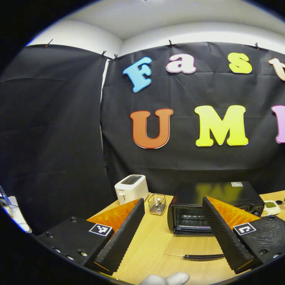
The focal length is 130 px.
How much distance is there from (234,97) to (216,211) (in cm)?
83.6

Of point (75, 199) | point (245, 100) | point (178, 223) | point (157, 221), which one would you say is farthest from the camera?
point (75, 199)

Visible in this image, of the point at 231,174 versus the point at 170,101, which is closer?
the point at 231,174

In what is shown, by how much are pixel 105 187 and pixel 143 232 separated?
608mm

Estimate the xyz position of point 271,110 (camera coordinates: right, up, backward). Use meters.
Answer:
(0.790, 0.251, -0.455)

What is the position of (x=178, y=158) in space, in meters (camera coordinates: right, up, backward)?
(0.221, -0.110, -0.749)

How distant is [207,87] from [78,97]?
911 mm

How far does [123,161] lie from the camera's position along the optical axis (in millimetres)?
920

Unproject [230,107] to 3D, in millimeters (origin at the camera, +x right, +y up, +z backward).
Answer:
(530, 259, -615)

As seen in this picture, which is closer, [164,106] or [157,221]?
[157,221]

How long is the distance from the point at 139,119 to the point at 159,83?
0.334 m

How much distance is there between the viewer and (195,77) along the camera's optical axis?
27.80 inches

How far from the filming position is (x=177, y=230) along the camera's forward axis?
1.155 ft

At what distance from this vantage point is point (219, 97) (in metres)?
0.653

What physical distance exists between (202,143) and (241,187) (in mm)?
407

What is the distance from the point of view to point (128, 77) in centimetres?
93.1

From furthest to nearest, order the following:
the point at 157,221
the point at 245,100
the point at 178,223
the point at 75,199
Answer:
the point at 75,199 > the point at 245,100 > the point at 157,221 > the point at 178,223

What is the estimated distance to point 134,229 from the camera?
3.84 inches

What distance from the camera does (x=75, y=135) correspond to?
78.9 centimetres

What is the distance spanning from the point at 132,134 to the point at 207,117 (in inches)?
20.40

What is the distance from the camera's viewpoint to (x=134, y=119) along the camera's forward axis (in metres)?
0.884

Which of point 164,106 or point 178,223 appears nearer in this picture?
point 178,223

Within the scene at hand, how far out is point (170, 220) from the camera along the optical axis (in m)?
0.349
